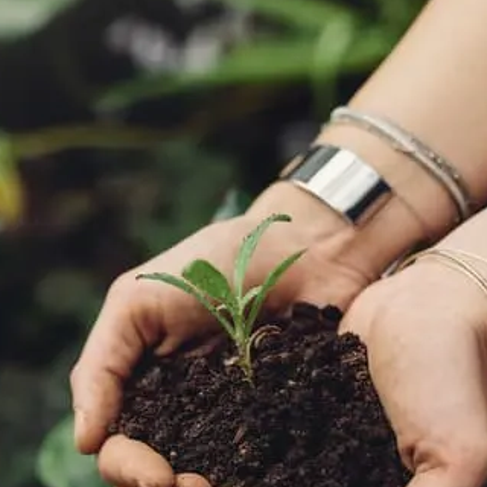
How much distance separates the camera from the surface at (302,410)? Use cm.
approx. 66.3 cm
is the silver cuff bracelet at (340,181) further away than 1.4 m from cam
no
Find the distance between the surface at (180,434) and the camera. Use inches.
approx. 26.5 in
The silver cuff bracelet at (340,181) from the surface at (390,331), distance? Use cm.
approx. 9.2 cm
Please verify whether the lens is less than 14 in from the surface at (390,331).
no
